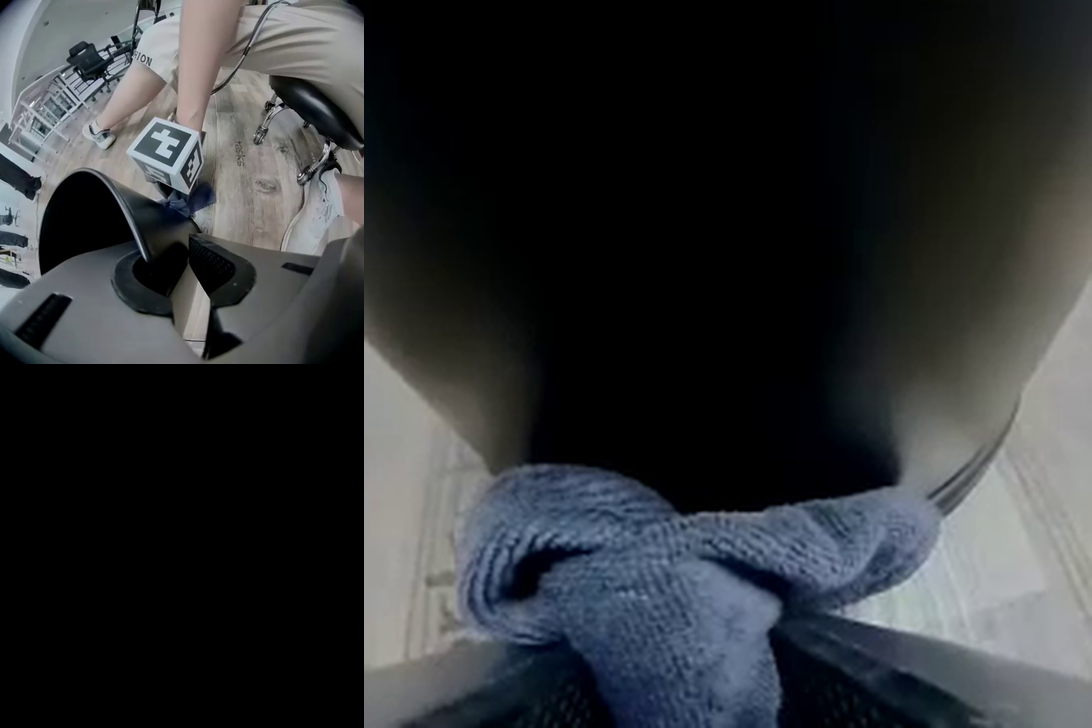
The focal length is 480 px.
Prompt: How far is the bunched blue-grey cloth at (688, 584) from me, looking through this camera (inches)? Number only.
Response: 2.9

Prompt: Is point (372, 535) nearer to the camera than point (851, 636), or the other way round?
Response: point (851, 636)

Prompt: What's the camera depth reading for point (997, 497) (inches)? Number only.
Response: 5.4

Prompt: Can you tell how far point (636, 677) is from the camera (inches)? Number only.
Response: 2.8

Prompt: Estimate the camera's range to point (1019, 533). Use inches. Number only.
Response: 5.1

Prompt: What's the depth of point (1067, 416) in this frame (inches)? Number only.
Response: 6.0

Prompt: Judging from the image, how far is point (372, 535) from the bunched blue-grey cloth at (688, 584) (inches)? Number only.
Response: 5.8

